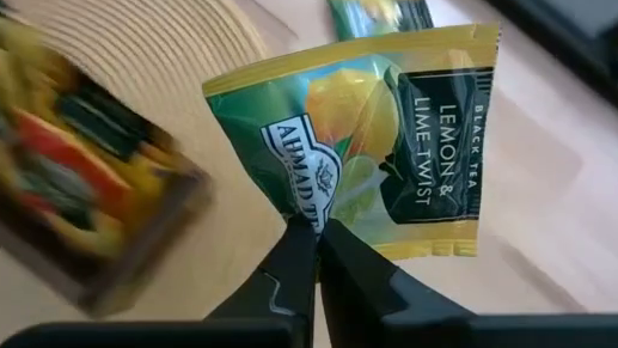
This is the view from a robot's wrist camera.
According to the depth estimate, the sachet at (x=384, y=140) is 4.3 inches from the camera.
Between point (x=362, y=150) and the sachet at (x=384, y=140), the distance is 0.3 inches.
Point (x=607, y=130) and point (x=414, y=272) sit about 7.3 inches from each other.
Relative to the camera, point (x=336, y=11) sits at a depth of 10.7 inches.
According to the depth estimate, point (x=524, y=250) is 10.1 inches from the camera.
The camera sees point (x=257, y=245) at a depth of 8.8 inches.
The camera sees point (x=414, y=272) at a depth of 9.4 inches.
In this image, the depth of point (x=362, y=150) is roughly 4.2 inches.
